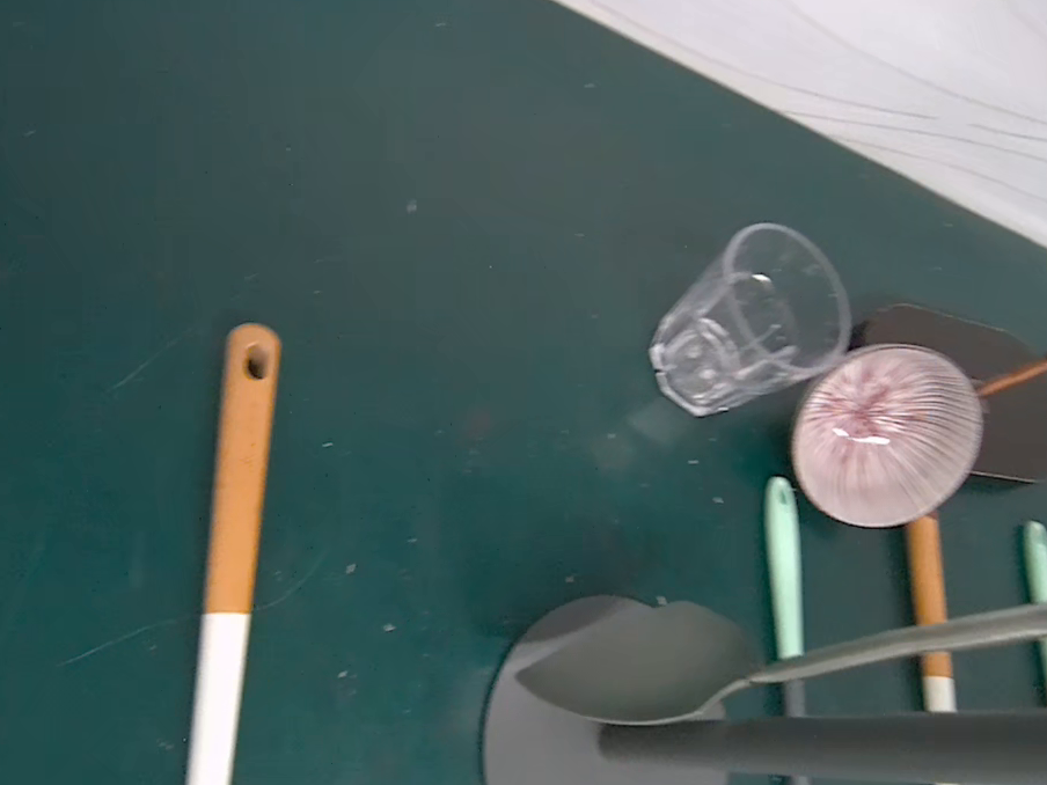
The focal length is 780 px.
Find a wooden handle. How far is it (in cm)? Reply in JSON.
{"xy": [249, 366], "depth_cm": 36.3}
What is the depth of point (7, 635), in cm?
29.7
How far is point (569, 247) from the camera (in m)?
0.47
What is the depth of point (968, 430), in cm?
47.2
